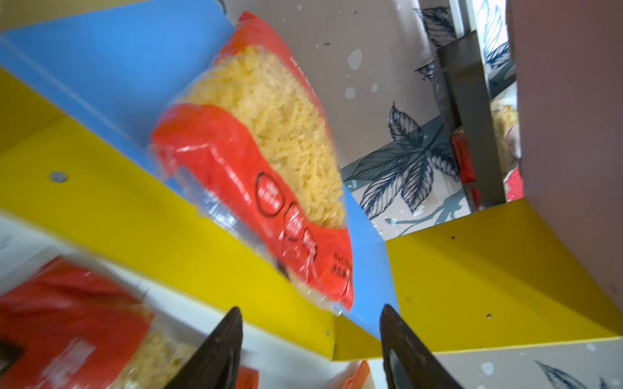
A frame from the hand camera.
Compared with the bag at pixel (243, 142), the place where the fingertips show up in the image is lower.
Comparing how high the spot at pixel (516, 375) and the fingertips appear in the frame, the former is lower.
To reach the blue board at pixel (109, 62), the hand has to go left.
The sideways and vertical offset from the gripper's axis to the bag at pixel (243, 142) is 3.1 centimetres left and 6.1 centimetres up.
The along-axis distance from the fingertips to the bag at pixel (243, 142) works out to 3.8 centimetres.
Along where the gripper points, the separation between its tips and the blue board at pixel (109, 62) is 6.3 centimetres.
